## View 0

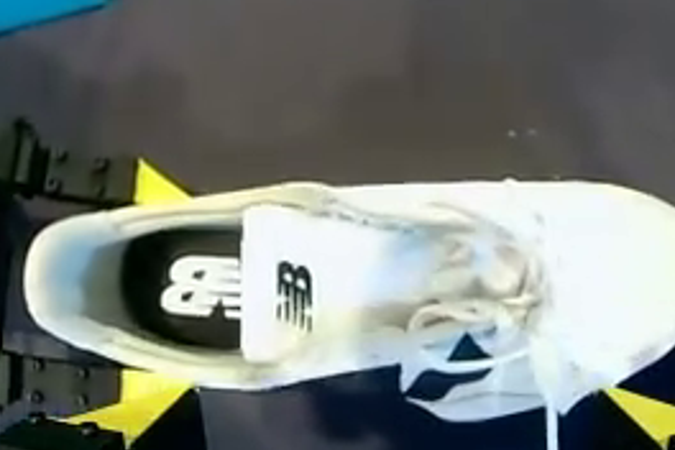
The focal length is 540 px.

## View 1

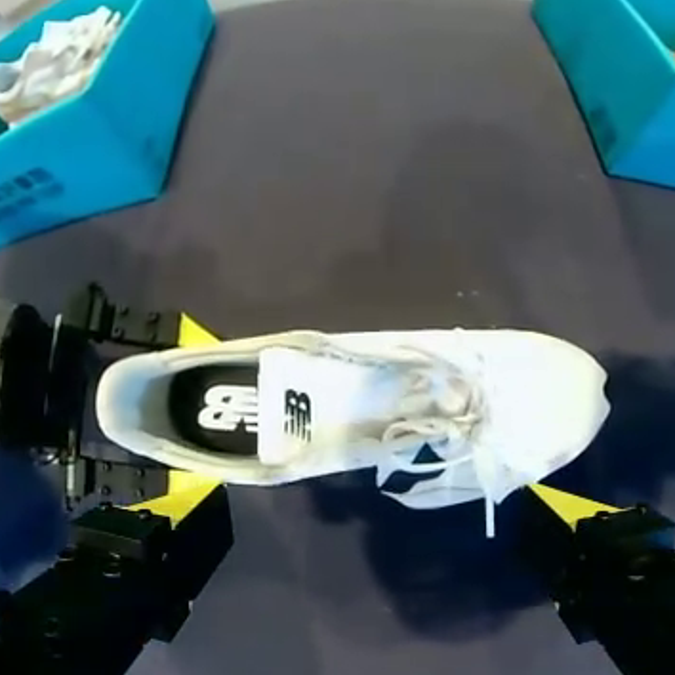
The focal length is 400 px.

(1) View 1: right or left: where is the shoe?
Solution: right
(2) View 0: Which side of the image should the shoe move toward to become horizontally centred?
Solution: left
